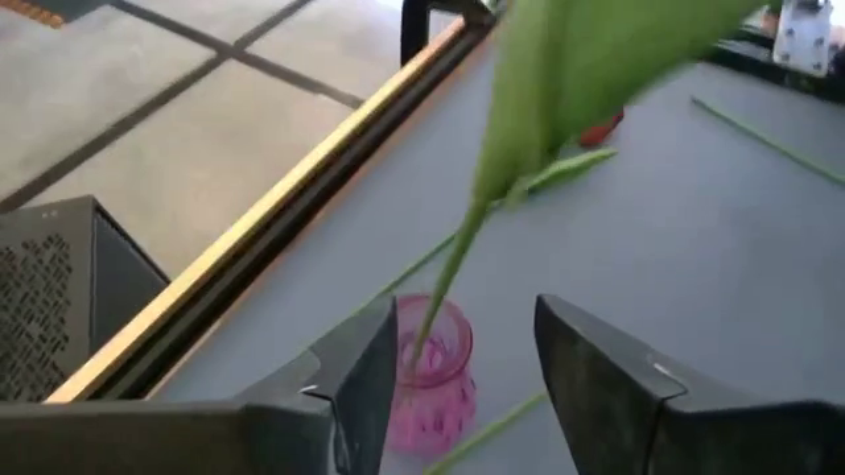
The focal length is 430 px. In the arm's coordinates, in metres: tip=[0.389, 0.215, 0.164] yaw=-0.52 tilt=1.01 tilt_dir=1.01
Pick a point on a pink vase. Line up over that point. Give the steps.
Pink vase: at (432, 413)
Going straight down, the gripper lands at: (439, 421)
Gap right in the picture ≈ -0.003 m
Gap up in the picture ≈ 0.004 m
Picture right, in the arm's axes = (cos(yaw), sin(yaw)) = (cos(-0.52), sin(-0.52)) = (0.868, -0.497)
Picture up, in the arm's axes = (-sin(yaw), cos(yaw)) = (0.497, 0.868)
Move = gap right · picture right + gap up · picture up = -0.003 · (0.868, -0.497) + 0.004 · (0.497, 0.868) = (-0.001, 0.005) m
Goal = tip + move = (0.389, 0.215) + (-0.001, 0.005) = (0.388, 0.220) m
Distance to move = √((-0.001)² + 0.005²) = 0.005 m
Already lined up (within 0.02 m)? 0.005 < 0.02, so yes
